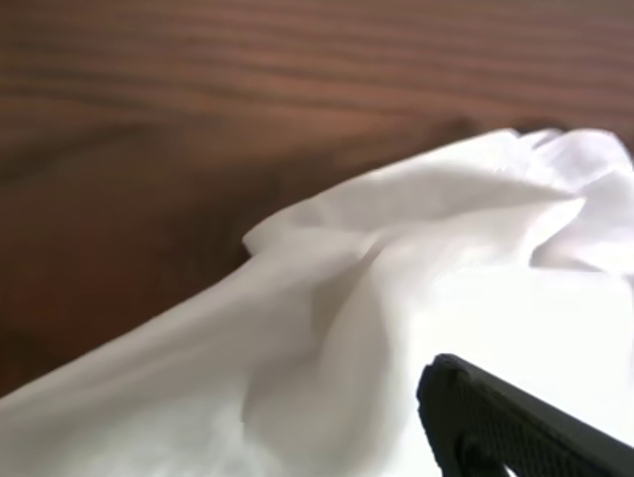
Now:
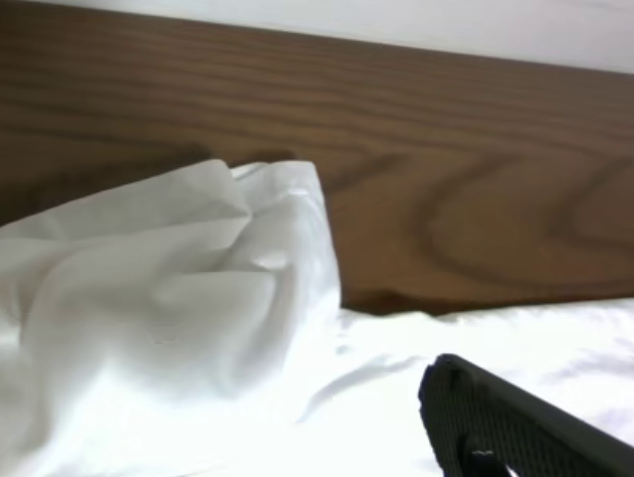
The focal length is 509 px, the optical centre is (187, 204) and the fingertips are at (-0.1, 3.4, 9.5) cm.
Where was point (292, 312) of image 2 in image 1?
out of view
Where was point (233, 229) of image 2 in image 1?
[562, 215]
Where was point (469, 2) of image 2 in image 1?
out of view
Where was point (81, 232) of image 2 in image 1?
[361, 220]
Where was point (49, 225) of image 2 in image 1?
[323, 212]
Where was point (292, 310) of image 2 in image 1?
out of view
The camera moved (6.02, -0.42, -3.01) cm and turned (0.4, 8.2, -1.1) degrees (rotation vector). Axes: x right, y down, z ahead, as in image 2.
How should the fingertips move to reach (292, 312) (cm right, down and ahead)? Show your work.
Same point in image 1: out of view, so can't triangulate
Depth by eye ≈ 17.3 cm
Right of the camera = (x - centre x) * depth / focal length = (292 - 187) * 17.3 / 509 = 3.6 cm
Down from the camera = (y - centre y) * depth / focal length = (312 - 204) * 17.3 / 509 = 3.7 cm
Offset = (right, down, depth) - fingertips = (3.6, 3.7, 17.3) - (-0.1, 3.4, 9.5) = (3.7, 0.3, 7.8) cm
Between the fingers? no
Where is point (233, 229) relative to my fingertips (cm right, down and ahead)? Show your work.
Same point in image 1: (562, 215)
Lens distortion: small
Without the rotation = (562, 215) rotated by (-0.4, -8.2, 1.1) degrees = (459, 223)
Parallax in x = 459 - 233 = 226 px
Pixels from centre = 459 - 187 = 272 px
Depth = (focal length * move right - pixels from centre * move ahead) / parallax = (509 * 6.02 - 272 * (-3.01)) / 226 = (3064.18 - (-818.72)) / 226 = 3882.9 / 226 = 17.2 cm
Right of the camera = (x - centre x) * depth / focal length = (233 - 187) * 17.2 / 509 = 1.6 cm
Down from the camera = (y - centre y) * depth / focal length = (229 - 204) * 17.2 / 509 = 0.8 cm
Offset = (right, down, depth) - fingertips = (1.6, 0.8, 17.2) - (-0.1, 3.4, 9.5) = (1.7, -2.6, 7.7) cm
Between the fingers? no
